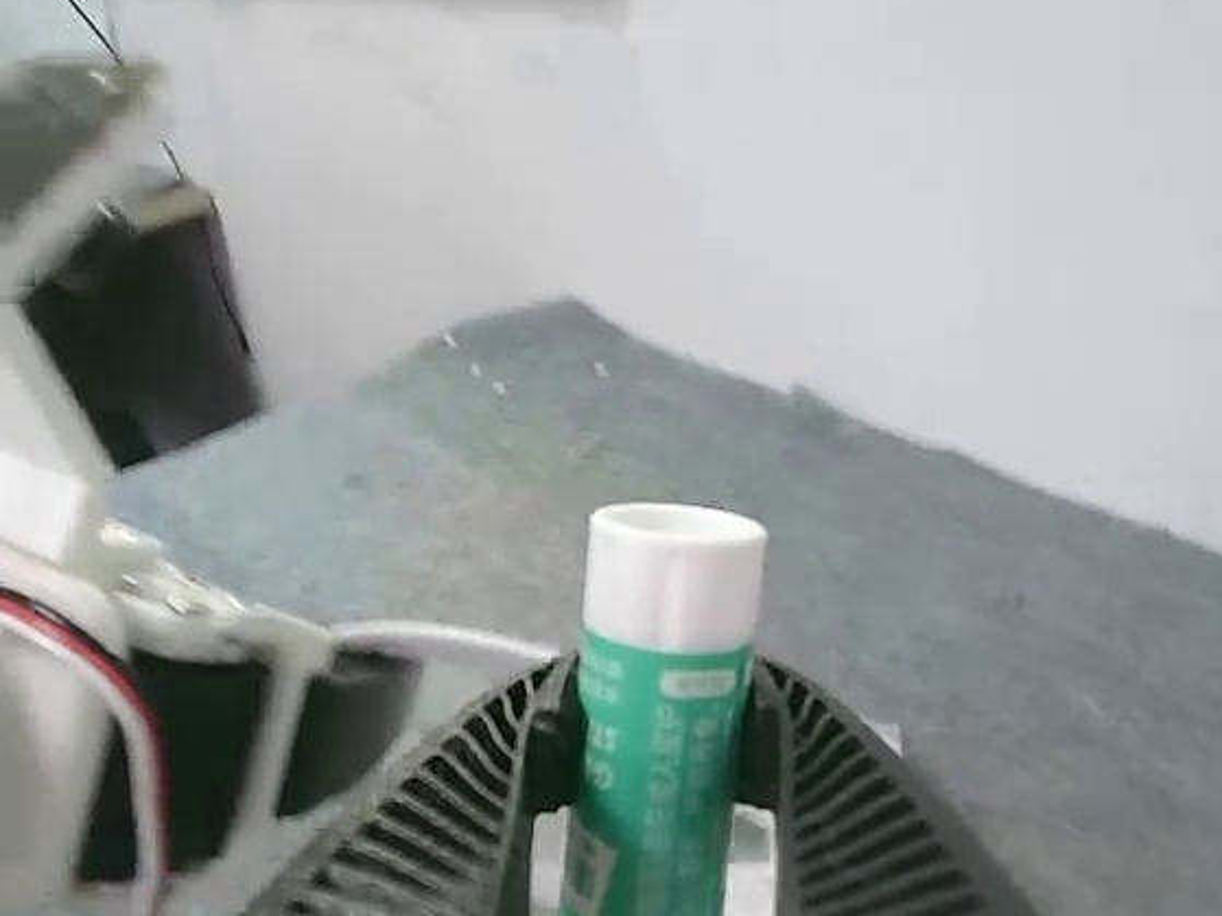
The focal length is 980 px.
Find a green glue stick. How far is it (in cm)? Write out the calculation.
Pixel: (659, 720)
Edge pixels: (584, 750), (737, 764)
Size in pixels = √((737 - 584)² + (764 - 750)²) = 154 px
Actual size ≈ 1.8 cm
Distance = focal length · actual size / size in pixels = 980 · 1.8 / 154 = 11.5 cm
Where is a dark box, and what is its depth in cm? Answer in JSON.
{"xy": [154, 307], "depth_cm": 124.0}
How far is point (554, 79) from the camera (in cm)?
66.9
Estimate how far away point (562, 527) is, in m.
0.529
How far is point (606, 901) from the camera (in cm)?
11.6
